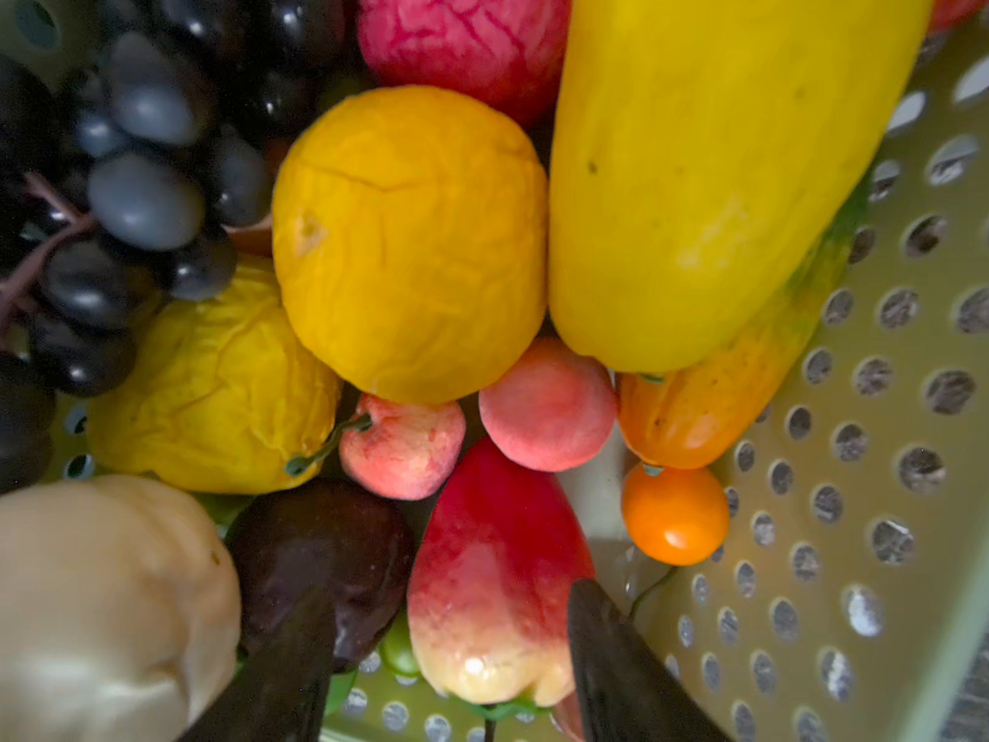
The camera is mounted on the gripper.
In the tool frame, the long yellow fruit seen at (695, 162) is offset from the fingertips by 38 millimetres right, 85 millimetres up and 8 millimetres forward.
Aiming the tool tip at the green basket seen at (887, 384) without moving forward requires 99 millimetres right and 43 millimetres up.
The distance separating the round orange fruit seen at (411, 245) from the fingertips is 74 millimetres.
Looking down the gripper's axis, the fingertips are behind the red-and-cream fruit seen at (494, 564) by 15 millimetres.
